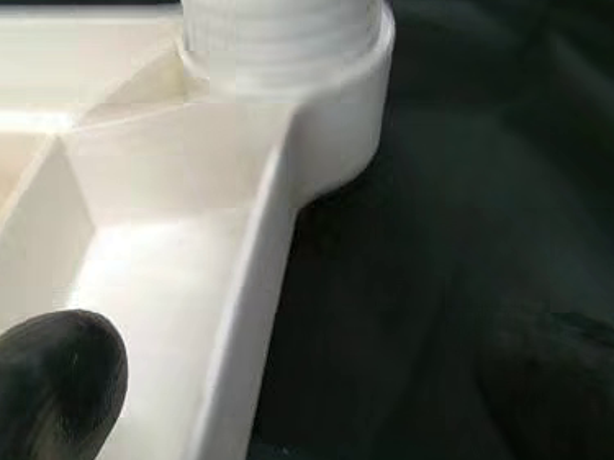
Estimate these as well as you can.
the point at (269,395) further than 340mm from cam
no

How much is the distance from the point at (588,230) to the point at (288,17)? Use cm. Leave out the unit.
8.9

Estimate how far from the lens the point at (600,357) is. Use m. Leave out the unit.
0.078

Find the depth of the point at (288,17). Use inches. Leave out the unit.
6.2

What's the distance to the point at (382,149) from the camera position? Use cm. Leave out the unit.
19.9

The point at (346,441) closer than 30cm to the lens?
yes

